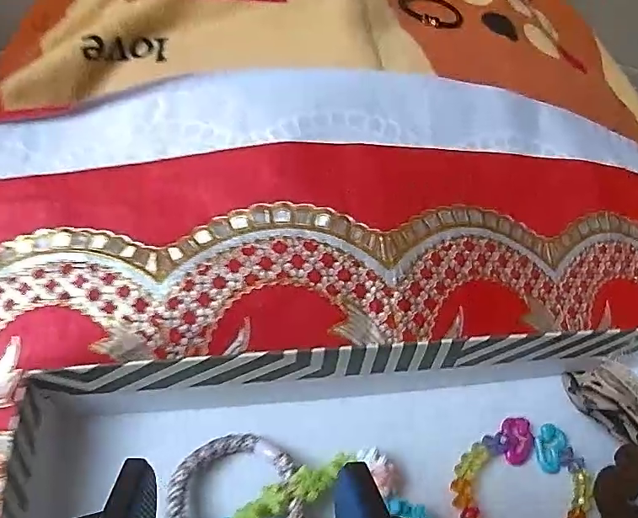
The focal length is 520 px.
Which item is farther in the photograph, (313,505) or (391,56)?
(391,56)

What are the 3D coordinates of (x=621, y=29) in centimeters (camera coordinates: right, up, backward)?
(44.2, 35.0, -60.8)

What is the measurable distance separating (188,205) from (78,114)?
0.302 ft

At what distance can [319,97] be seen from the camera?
0.911ft

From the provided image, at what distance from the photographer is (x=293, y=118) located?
0.272 m

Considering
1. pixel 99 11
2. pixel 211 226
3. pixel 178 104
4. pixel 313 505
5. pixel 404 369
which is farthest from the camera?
pixel 99 11

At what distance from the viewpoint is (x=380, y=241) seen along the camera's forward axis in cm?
25.5

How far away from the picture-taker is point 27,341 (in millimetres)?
208

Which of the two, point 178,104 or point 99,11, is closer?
point 178,104

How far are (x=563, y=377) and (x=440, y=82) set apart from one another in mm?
178

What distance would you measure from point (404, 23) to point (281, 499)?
0.310 m

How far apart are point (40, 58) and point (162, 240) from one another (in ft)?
0.498

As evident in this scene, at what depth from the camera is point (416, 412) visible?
0.733 feet

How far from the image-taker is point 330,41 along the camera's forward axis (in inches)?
11.68

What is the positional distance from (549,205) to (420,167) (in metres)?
0.086

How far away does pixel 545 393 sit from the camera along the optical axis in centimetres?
23.9

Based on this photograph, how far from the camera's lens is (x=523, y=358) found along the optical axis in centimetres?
23.0

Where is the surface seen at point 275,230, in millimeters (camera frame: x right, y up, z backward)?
(-21, 14, -247)

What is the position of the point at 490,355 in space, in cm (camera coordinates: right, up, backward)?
(7.8, -4.0, -22.3)

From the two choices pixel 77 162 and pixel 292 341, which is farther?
pixel 77 162

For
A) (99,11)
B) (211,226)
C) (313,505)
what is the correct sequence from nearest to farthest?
(313,505)
(211,226)
(99,11)

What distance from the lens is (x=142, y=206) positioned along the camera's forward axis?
246 mm

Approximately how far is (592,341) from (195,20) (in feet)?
0.946
